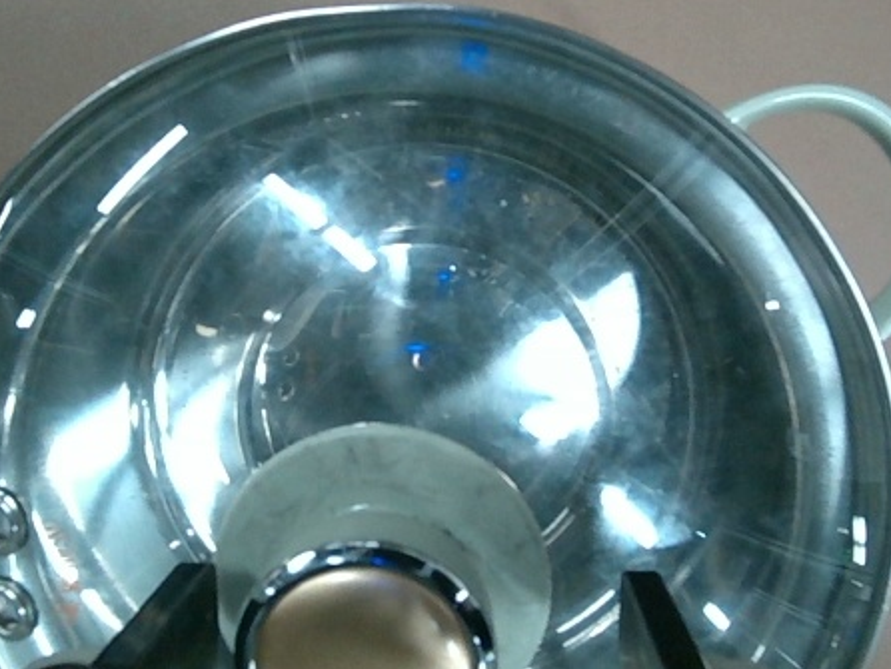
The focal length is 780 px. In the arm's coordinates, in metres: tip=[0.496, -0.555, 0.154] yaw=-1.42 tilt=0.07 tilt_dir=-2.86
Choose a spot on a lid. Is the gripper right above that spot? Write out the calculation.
Lid: pixel (402, 172)
Going straight down, the gripper lands at: (419, 618)
Offset right in the picture ≈ -0.005 m
Offset up in the picture ≈ 0.096 m
Picture right, in the arm's axes = (cos(yaw), sin(yaw)) = (cos(-1.42), sin(-1.42)) = (0.150, -0.989)
Picture up, in the arm's axes = (-sin(yaw), cos(yaw)) = (0.989, 0.150)
Move = offset right * picture right + offset up * picture up = -0.005 * (0.150, -0.989) + 0.096 * (0.989, 0.150) = (0.094, 0.019) m
Target = tip + move = (0.496, -0.555) + (0.094, 0.019) = (0.590, -0.536) m
Length of the move = sqrt(0.094^2 + 0.019^2) = 0.096 m
Lined up (within 0.02 m)? 0.096 >= 0.02, so no
